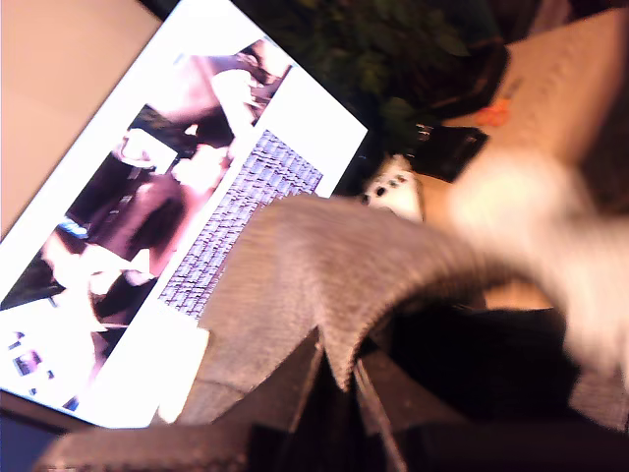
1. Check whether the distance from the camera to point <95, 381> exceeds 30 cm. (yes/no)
Yes
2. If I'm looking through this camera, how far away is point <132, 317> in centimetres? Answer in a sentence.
In this image, the depth of point <132, 317> is roughly 53.8 cm.
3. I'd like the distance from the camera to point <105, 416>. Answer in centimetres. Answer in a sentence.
The distance between the camera and point <105, 416> comes out to 52.7 cm.
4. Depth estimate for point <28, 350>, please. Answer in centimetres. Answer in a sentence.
The distance from the camera to point <28, 350> is 48.6 cm.
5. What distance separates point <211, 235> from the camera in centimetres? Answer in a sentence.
The distance between the camera and point <211, 235> comes out to 58.0 cm.
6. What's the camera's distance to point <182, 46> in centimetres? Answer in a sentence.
The distance from the camera to point <182, 46> is 54.9 cm.
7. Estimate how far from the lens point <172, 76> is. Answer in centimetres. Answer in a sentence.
The distance between the camera and point <172, 76> comes out to 54.6 cm.
